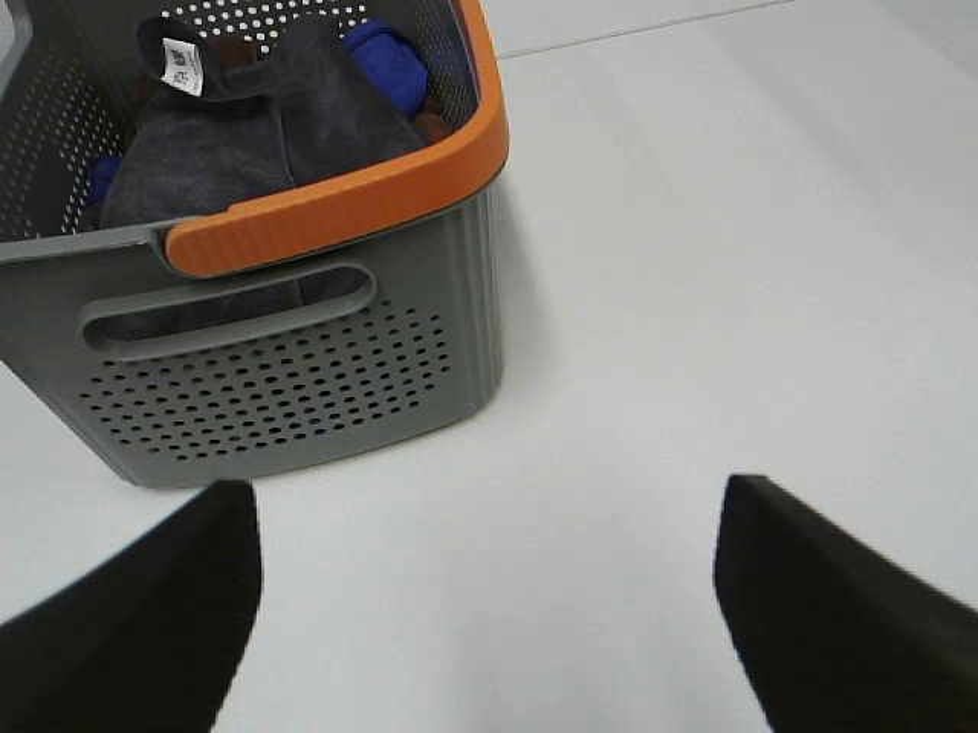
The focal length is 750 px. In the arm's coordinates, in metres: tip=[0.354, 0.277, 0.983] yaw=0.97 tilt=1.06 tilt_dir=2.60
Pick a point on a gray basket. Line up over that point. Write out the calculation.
Gray basket: at (307, 384)
Spot straight below the gripper: below the image
Gap right in the image: about -0.100 m
Gap up in the image: about 0.163 m
Image right, in the arm's axes = (cos(yaw), sin(yaw)) = (cos(0.97), sin(0.97)) = (0.565, 0.825)
Image up, in the arm's axes = (-sin(yaw), cos(yaw)) = (-0.825, 0.565)
Move = gap right * image right + gap up * image up = -0.100 * (0.565, 0.825) + 0.163 * (-0.825, 0.565) = (-0.191, 0.010) m
Target = tip + move = (0.354, 0.277) + (-0.191, 0.010) = (0.163, 0.287) m
Distance to move = sqrt((-0.191)^2 + 0.010^2) = 0.191 m
Already lined up (within 0.02 m)? 0.191 >= 0.02, so no
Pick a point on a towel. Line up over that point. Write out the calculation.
Towel: at (243, 144)
Spot straight below the gripper: below the image
Gap right in the image: about -0.168 m
Gap up in the image: about 0.351 m
Image right, in the arm's axes = (cos(yaw), sin(yaw)) = (cos(0.97), sin(0.97)) = (0.565, 0.825)
Image up, in the arm's axes = (-sin(yaw), cos(yaw)) = (-0.825, 0.565)
Move = gap right * image right + gap up * image up = -0.168 * (0.565, 0.825) + 0.351 * (-0.825, 0.565) = (-0.384, 0.060) m
Target = tip + move = (0.354, 0.277) + (-0.384, 0.060) = (-0.030, 0.337) m
Distance to move = sqrt((-0.384)^2 + 0.060^2) = 0.389 m
Already lined up (within 0.02 m)? 0.389 >= 0.02, so no
